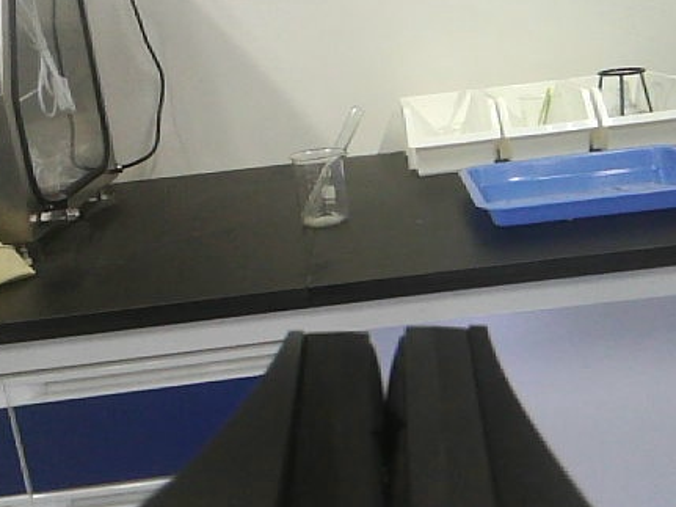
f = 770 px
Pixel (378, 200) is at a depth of 1.158 meters.
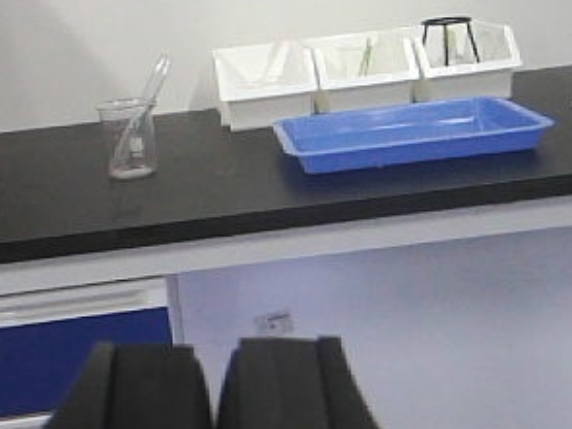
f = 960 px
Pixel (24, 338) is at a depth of 1.071 meters.
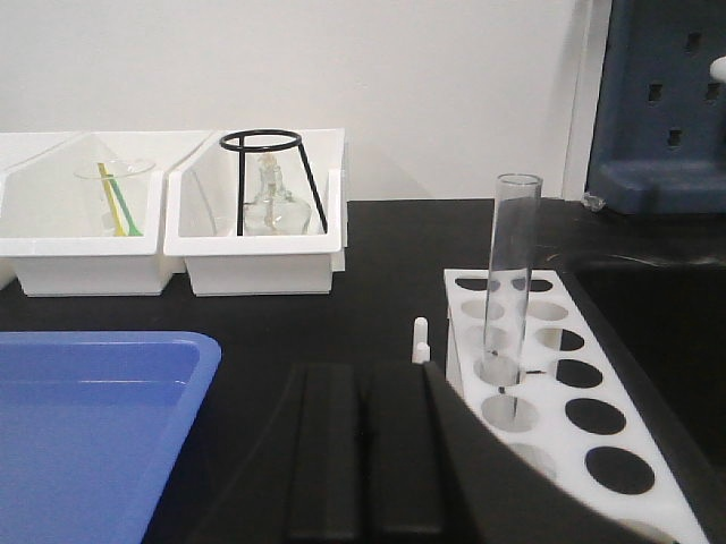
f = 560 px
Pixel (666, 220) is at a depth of 0.666 meters.
